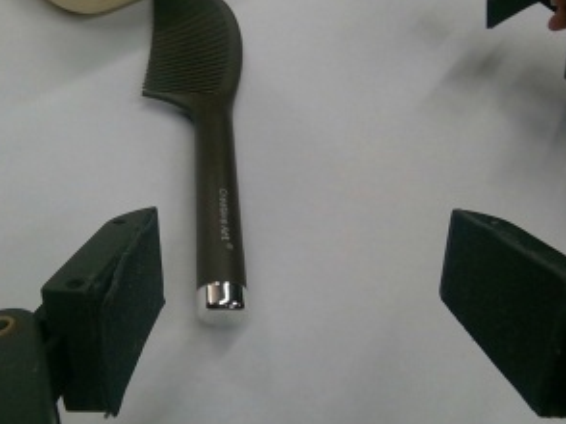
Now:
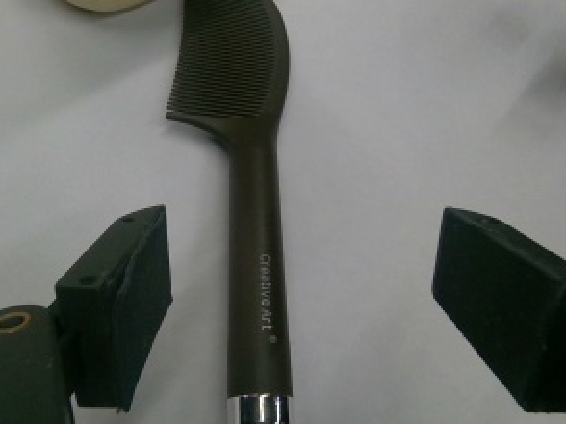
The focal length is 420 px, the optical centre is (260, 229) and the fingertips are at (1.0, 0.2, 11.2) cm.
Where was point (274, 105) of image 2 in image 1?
[230, 82]
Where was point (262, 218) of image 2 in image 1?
[221, 167]
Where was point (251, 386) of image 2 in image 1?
[214, 278]
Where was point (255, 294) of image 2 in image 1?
[216, 217]
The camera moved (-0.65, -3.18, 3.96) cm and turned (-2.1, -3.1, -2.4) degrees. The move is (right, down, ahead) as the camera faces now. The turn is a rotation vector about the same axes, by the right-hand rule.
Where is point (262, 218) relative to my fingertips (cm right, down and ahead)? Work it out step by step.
Match in image 1: (221, 167)
Lens distortion: small
Without the rotation = (221, 167) rotated by (2.1, 3.1, 2.4) degrees = (247, 150)
Disparity in y = 150 - 218 = -68 px
Pixels from centre = 150 - 229 = -79 px
Depth = (focal length * move down - pixels from centre * move ahead) / disparity = (420 * (-3.18) - (-79) * 3.96) / (-68) = (-1335.6 - (-312.84)) / (-68) = -1022.76 / (-68) = 15.0 cm
Right of the camera = (x - centre x) * depth / focal length = (262 - 260) * 15.0 / 420 = 0.1 cm
Down from the camera = (y - centre y) * depth / focal length = (218 - 229) * 15.0 / 420 = -0.4 cm
Offset = (right, down, depth) - fingertips = (0.1, -0.4, 15.0) - (1.0, 0.2, 11.2) = (-0.9, -0.6, 3.8) cm
Between the fingers? no
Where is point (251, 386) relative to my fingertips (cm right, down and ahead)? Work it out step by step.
Match in image 1: (214, 278)
Lens distortion: small
Without the rotation = (214, 278) rotated by (2.1, 3.1, 2.4) degrees = (235, 261)
Disparity in y = 261 - 386 = -125 px
Pixels from centre = 261 - 229 = 32 px
Depth = (focal length * move down - pixels from centre * move ahead) / disparity = (420 * (-3.18) - 32 * 3.96) / (-125) = (-1335.6 - 126.72) / (-125) = -1462.32 / (-125) = 11.7 cm
Right of the camera = (x - centre x) * depth / focal length = (251 - 260) * 11.7 / 420 = -0.3 cm
Down from the camera = (y - centre y) * depth / focal length = (386 - 229) * 11.7 / 420 = 4.4 cm
Offset = (right, down, depth) - fingertips = (-0.3, 4.4, 11.7) - (1.0, 0.2, 11.2) = (-1.3, 4.2, 0.5) cm
Between the fingers? no
